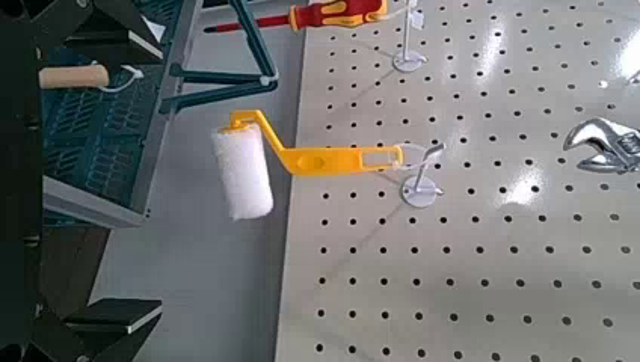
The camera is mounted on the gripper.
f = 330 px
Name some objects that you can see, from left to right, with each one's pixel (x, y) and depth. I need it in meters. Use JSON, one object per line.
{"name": "wooden handle", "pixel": [89, 76], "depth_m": 0.299}
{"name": "teal plastic basket", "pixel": [94, 139], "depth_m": 0.330}
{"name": "teal metal bracket", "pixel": [236, 85], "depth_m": 0.325}
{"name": "yellow paint roller", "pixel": [243, 171], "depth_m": 0.271}
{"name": "white pegboard hook", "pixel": [406, 61], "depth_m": 0.394}
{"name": "white pegboard hook", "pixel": [420, 190], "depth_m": 0.323}
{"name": "white pegboard", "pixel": [526, 255], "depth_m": 0.285}
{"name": "silver adjustable wrench", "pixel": [618, 147], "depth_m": 0.220}

